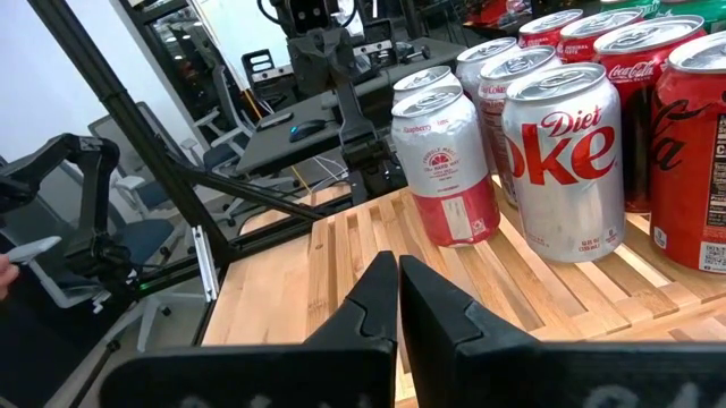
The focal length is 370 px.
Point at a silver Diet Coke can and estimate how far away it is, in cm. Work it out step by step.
Pixel: (435, 77)
Endpoints: (395, 92), (453, 74)
Size in pixels = √((453 − 395)² + (92 − 74)²) = 61 px
Actual size ≈ 5.2 cm
Depth = focal length × actual size ÷ size in pixels = 370 × 5.2 ÷ 61 = 31.5 cm
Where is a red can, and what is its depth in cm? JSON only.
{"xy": [689, 100], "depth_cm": 17.2}
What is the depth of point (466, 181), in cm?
27.1
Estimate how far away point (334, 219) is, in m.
0.437
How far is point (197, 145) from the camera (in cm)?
338.9
